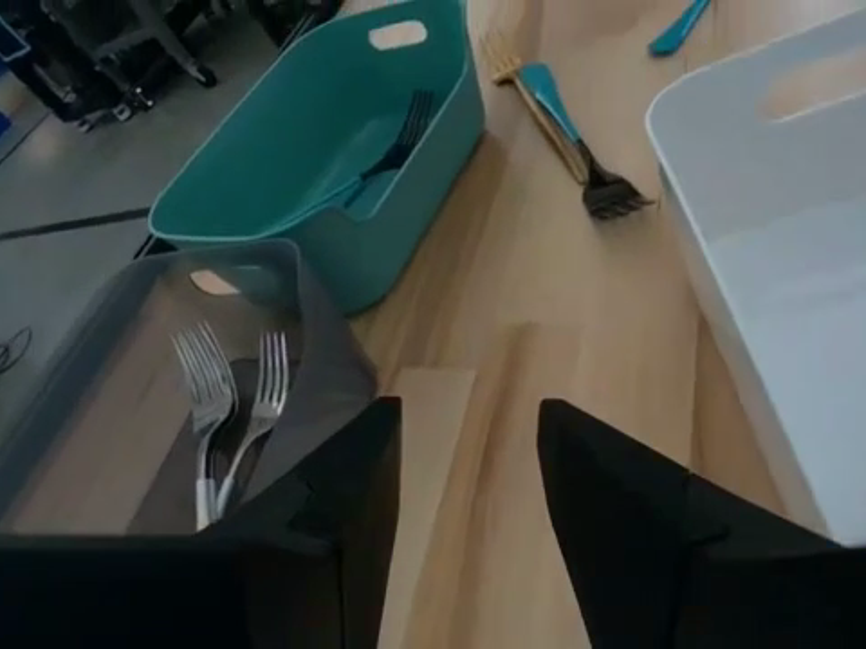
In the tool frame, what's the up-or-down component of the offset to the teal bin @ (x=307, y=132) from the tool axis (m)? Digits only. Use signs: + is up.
+0.046

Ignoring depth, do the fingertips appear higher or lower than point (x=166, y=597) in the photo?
higher

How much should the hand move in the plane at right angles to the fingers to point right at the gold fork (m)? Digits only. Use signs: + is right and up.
+0.046, +0.095

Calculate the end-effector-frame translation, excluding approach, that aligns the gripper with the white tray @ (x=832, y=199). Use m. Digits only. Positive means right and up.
+0.156, +0.025

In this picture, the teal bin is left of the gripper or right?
left

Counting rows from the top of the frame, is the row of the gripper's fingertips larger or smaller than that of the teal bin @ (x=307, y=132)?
larger

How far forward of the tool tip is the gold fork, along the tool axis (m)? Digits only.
0.373

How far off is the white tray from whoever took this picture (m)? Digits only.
0.237

